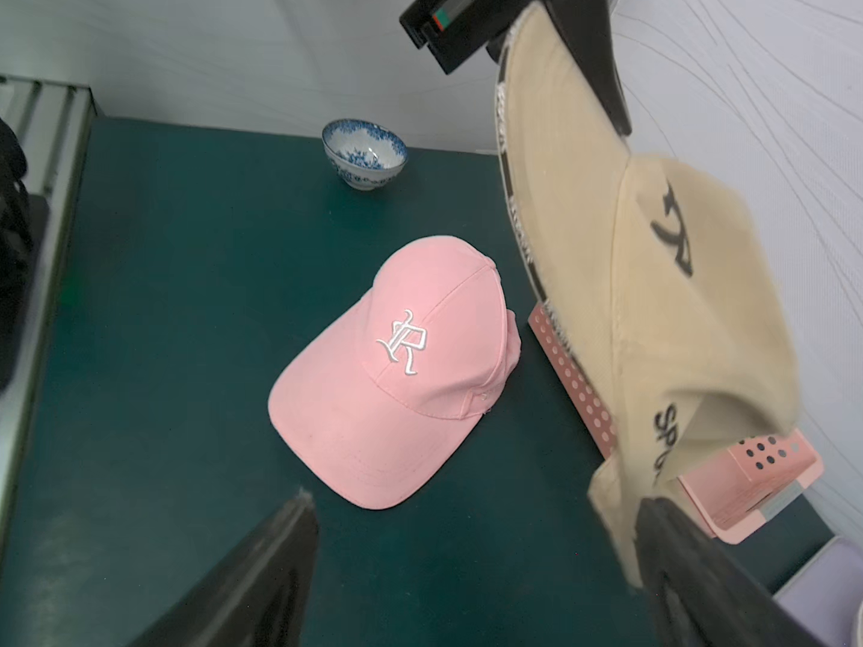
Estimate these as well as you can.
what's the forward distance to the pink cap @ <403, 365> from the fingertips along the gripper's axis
8.6 inches

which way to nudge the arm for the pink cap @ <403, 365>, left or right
left

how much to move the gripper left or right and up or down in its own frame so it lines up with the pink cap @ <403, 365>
left by 2.3 inches, then down by 4.6 inches

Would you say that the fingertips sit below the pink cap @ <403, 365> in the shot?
yes

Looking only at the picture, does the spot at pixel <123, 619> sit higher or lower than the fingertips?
lower

